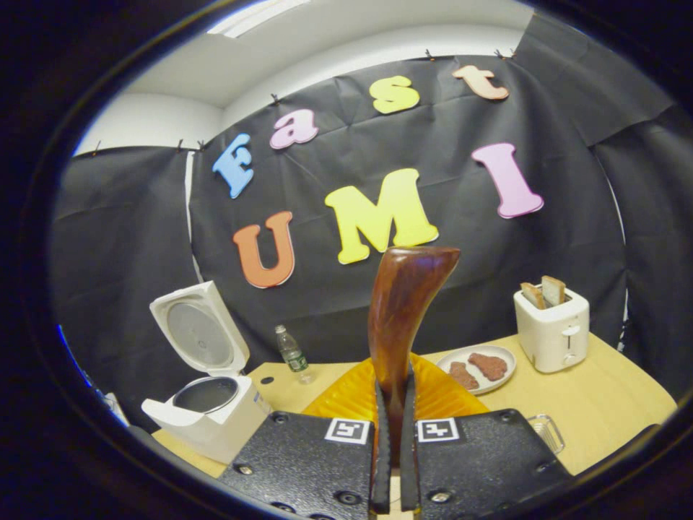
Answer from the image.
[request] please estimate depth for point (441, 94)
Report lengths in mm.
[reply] 675mm.
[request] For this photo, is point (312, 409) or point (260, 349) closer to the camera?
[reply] Point (312, 409).
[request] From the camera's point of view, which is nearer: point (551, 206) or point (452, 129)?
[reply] Point (551, 206).
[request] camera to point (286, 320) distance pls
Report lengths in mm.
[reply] 885mm.
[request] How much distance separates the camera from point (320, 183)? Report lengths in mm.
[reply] 861mm.
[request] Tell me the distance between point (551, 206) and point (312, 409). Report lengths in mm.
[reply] 899mm.
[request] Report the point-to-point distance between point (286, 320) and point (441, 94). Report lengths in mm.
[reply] 1247mm.
